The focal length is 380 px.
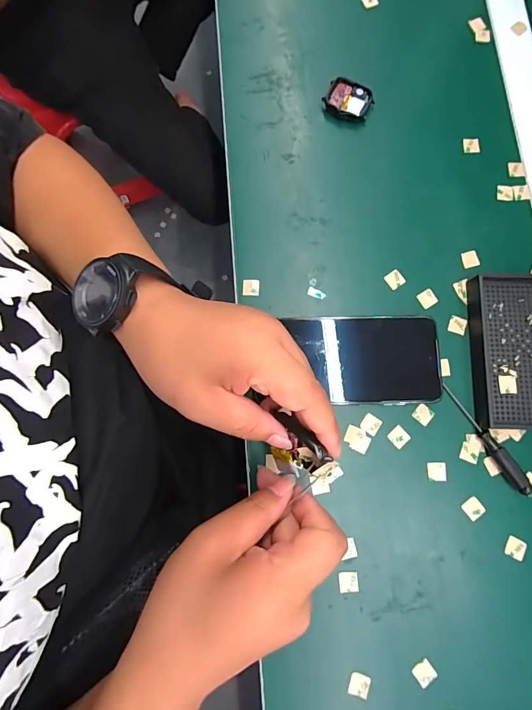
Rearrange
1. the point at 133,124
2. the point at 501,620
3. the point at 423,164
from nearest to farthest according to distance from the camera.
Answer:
the point at 501,620 → the point at 423,164 → the point at 133,124

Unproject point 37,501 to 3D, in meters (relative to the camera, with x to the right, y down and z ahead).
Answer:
(-0.144, 0.092, 0.249)

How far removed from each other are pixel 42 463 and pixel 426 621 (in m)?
0.318

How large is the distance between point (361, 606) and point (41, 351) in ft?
1.041

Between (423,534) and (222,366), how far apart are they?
0.807 ft

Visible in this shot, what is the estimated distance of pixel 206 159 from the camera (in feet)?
2.349

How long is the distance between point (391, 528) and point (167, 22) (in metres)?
1.109

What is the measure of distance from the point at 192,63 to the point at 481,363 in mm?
1345

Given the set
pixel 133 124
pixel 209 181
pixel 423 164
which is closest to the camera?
pixel 423 164

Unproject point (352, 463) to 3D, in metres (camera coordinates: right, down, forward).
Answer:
(0.077, 0.094, 0.333)

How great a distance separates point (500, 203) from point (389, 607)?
0.385 meters

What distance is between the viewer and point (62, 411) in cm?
26.6

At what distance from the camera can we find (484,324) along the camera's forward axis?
33.4 cm

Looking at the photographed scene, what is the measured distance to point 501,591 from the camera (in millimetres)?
313

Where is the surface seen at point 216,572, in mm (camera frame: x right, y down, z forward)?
(-26, 115, 208)

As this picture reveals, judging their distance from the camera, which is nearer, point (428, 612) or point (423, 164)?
point (428, 612)

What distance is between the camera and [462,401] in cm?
33.4

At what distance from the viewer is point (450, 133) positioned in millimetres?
375

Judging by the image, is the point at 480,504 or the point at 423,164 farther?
the point at 423,164

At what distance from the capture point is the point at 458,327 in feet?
1.134

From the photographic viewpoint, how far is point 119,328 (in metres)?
0.229

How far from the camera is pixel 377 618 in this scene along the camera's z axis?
315 millimetres

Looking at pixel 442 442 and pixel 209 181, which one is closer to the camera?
pixel 442 442
